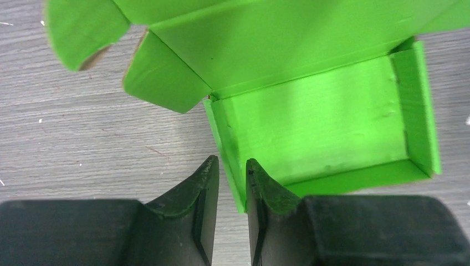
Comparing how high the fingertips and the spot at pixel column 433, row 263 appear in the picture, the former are higher.
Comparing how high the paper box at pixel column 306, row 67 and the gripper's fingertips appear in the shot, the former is higher.
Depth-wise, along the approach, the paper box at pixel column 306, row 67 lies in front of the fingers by 4.2 cm.
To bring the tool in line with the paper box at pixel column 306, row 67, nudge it right.
